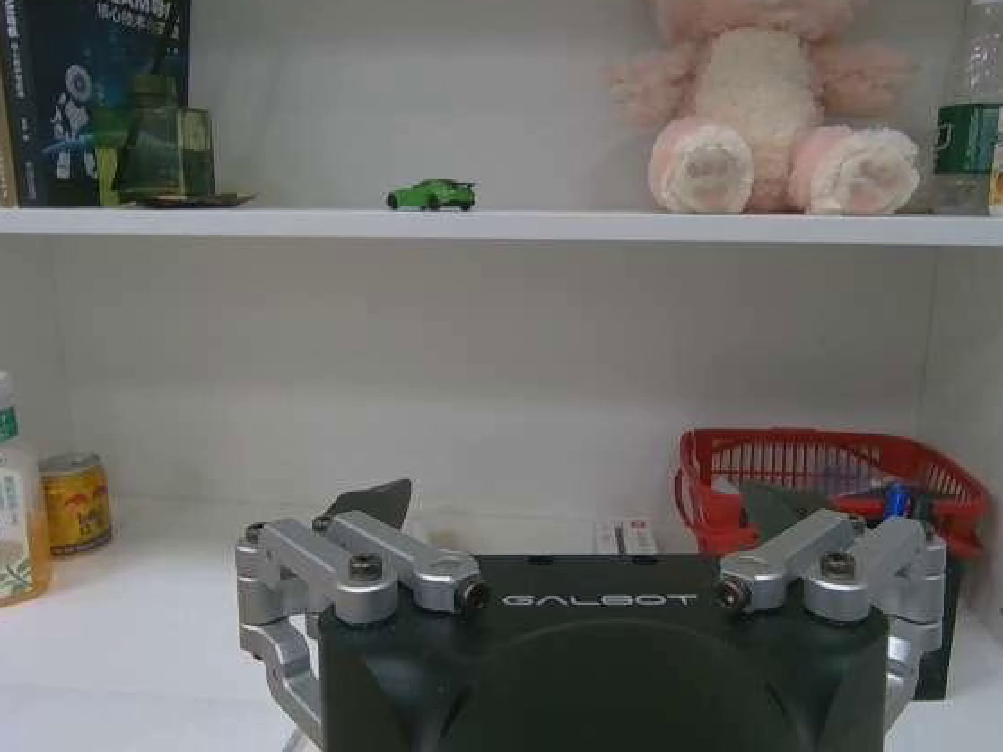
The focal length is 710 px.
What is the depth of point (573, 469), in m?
0.782
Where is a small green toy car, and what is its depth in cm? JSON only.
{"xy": [433, 194], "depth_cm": 55.1}
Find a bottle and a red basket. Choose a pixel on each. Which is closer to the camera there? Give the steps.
Bottle: pixel (6, 519), depth: about 60.3 cm
Red basket: pixel (831, 463), depth: about 74.2 cm
Comparison: 60.3 < 74.2
Closer: bottle
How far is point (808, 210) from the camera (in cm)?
53.4
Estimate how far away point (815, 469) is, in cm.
74.5
